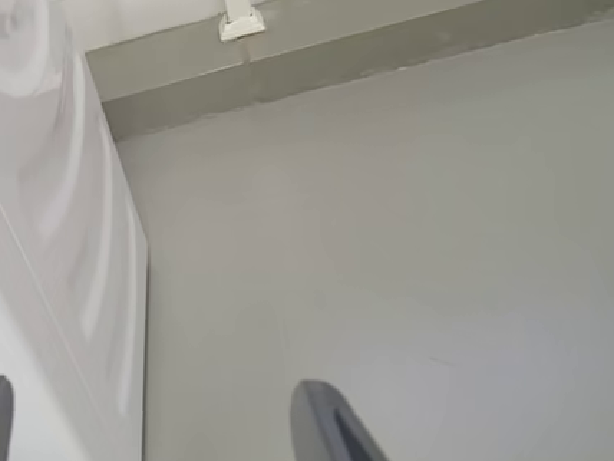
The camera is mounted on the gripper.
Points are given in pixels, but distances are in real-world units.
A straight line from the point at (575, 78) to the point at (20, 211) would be eighty-one centimetres long.
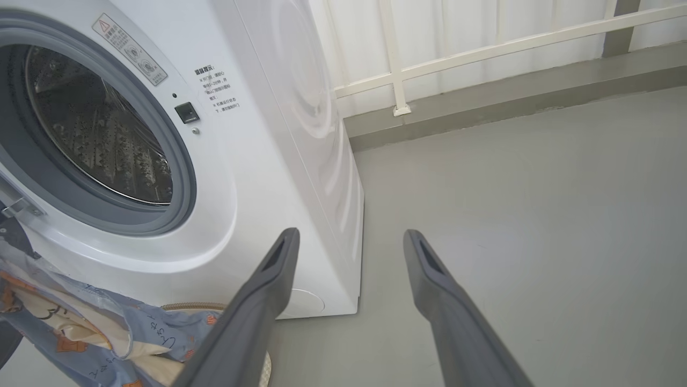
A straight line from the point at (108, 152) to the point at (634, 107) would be one hundred forty-six centimetres long.
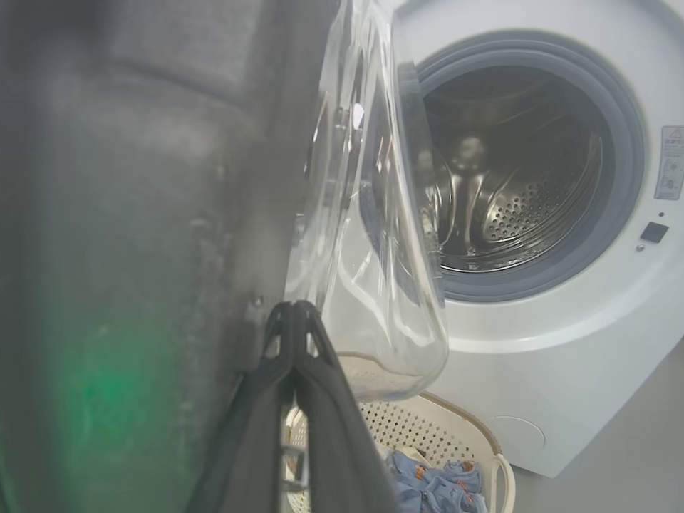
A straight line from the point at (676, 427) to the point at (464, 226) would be seventy-six centimetres long.
